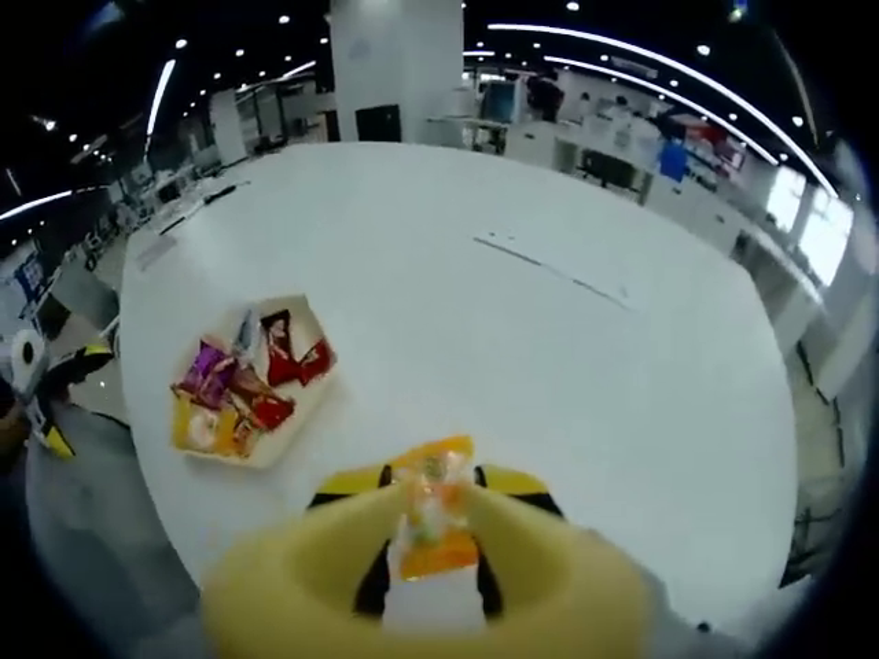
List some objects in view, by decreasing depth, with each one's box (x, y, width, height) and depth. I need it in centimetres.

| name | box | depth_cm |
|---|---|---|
| beige snack tray | [172, 295, 164, 173] | 30.3 |
| red snack packet | [261, 310, 38, 77] | 25.8 |
| red snack packet | [298, 339, 37, 47] | 25.8 |
| purple snack packet | [173, 340, 65, 69] | 23.6 |
| red snack packet | [229, 367, 66, 64] | 22.6 |

